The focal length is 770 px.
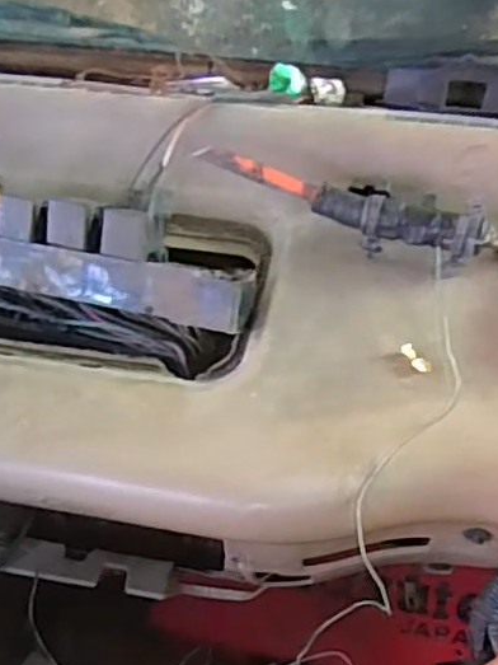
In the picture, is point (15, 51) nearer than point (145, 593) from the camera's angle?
No

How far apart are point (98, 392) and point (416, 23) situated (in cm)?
168.6

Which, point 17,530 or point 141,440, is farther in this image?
point 17,530

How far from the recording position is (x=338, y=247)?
1.583ft

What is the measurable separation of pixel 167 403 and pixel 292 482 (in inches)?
3.14

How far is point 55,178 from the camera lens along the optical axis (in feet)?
1.777

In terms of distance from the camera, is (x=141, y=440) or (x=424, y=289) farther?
(x=424, y=289)

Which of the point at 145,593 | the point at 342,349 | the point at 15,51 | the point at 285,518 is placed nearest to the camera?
the point at 285,518

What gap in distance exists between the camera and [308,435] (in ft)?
1.305

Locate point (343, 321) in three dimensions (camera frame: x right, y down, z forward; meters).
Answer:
(0.055, -0.005, 0.449)

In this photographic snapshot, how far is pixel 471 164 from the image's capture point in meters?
0.507

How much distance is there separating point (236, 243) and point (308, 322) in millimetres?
102

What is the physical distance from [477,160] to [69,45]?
0.340 meters

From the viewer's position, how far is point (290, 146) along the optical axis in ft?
1.731

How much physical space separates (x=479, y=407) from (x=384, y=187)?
170 millimetres

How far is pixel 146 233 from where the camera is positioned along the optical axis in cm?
46.1

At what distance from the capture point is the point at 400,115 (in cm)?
54.7

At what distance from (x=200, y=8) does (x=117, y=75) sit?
1.404 metres

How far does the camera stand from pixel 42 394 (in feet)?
1.406

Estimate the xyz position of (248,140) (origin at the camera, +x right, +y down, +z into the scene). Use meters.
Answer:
(0.001, -0.122, 0.529)

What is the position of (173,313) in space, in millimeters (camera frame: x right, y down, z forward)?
(-43, -9, 457)

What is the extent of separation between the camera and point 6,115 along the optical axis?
563 mm

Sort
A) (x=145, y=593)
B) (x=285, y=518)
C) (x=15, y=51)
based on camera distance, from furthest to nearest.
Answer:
(x=15, y=51)
(x=145, y=593)
(x=285, y=518)
